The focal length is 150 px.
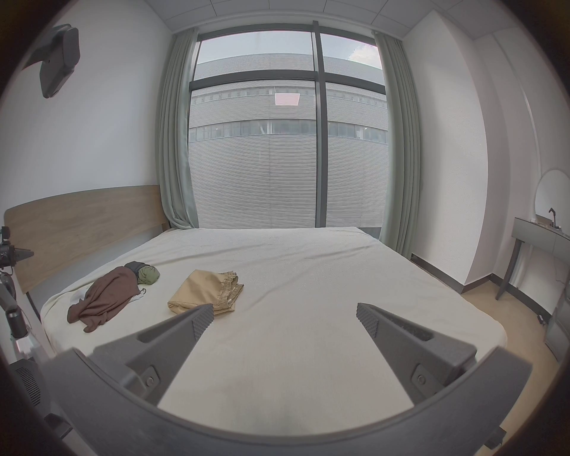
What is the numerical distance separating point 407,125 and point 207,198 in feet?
7.326

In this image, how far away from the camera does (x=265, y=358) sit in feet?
1.002

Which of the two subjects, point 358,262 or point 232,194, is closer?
point 358,262

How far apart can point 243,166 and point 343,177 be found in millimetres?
996

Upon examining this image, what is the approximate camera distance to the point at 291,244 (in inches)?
41.78

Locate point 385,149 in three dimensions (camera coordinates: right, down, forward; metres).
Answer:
(1.082, -0.842, 1.355)

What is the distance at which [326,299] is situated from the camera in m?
0.517

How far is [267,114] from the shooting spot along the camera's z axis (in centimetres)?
131.4

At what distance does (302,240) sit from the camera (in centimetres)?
115.2

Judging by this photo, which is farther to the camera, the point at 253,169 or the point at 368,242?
the point at 253,169

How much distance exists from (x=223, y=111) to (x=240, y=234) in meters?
1.259

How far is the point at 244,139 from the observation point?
1365mm

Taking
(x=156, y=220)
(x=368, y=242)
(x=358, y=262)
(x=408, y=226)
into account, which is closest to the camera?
(x=358, y=262)

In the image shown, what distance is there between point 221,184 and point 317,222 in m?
1.055

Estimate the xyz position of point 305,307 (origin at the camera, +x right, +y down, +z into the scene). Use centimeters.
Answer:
(7.2, 26.8, 48.3)

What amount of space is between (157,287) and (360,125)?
6.707ft

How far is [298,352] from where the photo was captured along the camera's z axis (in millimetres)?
322

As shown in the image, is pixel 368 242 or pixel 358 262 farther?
pixel 368 242

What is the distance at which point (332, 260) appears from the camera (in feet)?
2.681

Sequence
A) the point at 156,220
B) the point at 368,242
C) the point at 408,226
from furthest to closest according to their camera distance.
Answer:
the point at 408,226 > the point at 156,220 > the point at 368,242

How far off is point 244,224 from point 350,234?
1.037m

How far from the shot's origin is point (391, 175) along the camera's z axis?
4.323ft

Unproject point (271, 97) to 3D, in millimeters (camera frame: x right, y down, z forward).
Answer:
(-130, -1321, 1265)
